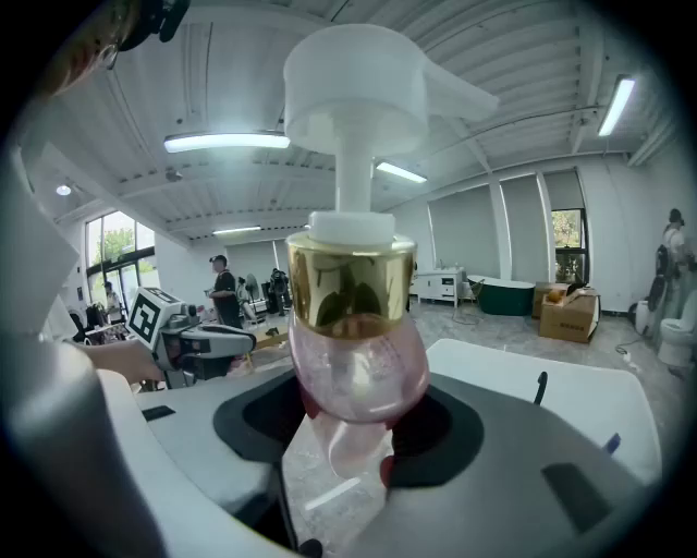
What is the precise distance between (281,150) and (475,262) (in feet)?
14.29

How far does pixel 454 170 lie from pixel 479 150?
1089mm

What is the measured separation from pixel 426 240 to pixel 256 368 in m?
4.70

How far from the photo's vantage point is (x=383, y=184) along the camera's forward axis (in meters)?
3.38

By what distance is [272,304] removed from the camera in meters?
4.99

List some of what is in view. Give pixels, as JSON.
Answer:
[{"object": "pink pump bottle", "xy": [354, 371]}]

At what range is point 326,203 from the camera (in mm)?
4045

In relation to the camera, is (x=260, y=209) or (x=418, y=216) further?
(x=418, y=216)

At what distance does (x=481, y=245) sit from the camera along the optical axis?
309.7 centimetres

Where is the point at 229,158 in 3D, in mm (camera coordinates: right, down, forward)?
(-1572, -1589, 1579)

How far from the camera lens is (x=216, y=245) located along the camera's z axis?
170.02 inches

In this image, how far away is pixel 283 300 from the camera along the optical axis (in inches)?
177.86

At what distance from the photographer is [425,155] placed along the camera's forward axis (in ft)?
7.47

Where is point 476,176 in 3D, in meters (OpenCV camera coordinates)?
(2.871, -2.330, 2.779)

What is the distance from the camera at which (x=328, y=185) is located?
3099 millimetres

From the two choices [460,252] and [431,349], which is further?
[460,252]

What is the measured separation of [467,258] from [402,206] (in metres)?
2.33

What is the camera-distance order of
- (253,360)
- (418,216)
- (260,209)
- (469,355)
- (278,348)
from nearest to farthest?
(469,355) → (253,360) → (278,348) → (260,209) → (418,216)
